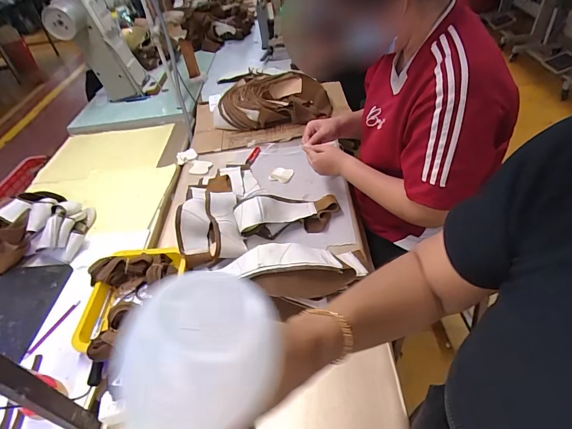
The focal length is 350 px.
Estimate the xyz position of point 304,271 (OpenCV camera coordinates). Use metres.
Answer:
(0.036, 0.111, 0.679)

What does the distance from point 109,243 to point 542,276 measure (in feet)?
3.176

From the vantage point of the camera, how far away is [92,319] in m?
0.737

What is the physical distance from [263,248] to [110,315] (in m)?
0.325

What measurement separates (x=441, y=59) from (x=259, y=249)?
1.621 feet

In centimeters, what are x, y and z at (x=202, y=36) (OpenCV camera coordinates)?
(-42.7, -91.1, 179.6)

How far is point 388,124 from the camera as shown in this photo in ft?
2.633

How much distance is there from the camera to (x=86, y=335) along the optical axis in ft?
2.321

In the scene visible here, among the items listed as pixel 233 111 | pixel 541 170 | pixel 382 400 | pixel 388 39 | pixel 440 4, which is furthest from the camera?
pixel 233 111

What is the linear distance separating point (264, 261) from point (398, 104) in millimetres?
448

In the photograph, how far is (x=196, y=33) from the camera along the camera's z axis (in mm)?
1847

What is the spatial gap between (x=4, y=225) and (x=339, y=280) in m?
0.877

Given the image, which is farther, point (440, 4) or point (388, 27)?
point (388, 27)

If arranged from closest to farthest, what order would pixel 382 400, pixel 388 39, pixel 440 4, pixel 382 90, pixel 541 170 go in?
pixel 541 170 < pixel 382 400 < pixel 440 4 < pixel 382 90 < pixel 388 39

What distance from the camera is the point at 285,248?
0.712 m

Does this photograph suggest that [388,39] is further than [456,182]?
Yes

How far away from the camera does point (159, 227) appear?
3.368ft

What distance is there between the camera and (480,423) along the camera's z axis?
23.1 cm

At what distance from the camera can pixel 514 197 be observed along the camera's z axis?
0.238 metres

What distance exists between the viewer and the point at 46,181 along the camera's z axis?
1.170 meters

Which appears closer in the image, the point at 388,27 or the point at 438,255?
the point at 438,255

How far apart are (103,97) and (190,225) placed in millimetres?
1020

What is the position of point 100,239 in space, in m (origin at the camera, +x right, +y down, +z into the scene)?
(-0.497, 0.067, 0.943)
